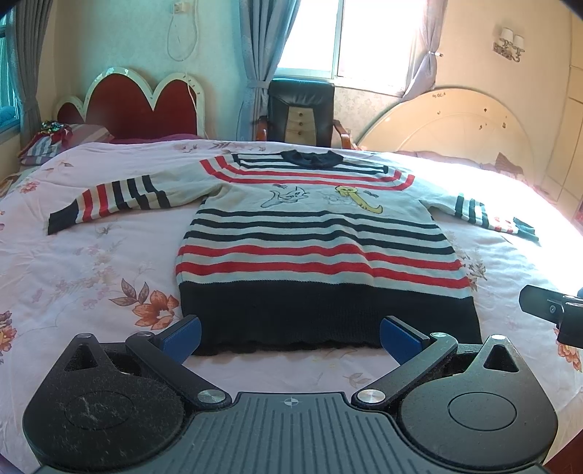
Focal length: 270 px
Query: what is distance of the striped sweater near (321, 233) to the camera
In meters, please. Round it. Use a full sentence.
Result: Looking through the camera, the striped sweater near (321, 233) is about 0.4 m away.
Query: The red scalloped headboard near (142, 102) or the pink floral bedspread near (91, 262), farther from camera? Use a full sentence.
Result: Given the red scalloped headboard near (142, 102) and the pink floral bedspread near (91, 262), the farther one from the lens is the red scalloped headboard.
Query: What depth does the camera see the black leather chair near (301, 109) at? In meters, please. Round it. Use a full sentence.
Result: The black leather chair near (301, 109) has a depth from the camera of 1.6 m.
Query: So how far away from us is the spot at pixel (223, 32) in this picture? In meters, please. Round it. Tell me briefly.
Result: The depth of the spot at pixel (223, 32) is 1.3 m.
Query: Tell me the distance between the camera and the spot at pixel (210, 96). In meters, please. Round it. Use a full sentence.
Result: From the viewpoint of this photo, the spot at pixel (210, 96) is 1.6 m away.
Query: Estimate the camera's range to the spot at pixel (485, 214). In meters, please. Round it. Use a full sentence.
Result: The camera is separated from the spot at pixel (485, 214) by 0.5 m.
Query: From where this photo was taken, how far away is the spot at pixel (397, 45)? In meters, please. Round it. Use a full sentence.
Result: From where the picture was taken, the spot at pixel (397, 45) is about 1.4 m away.
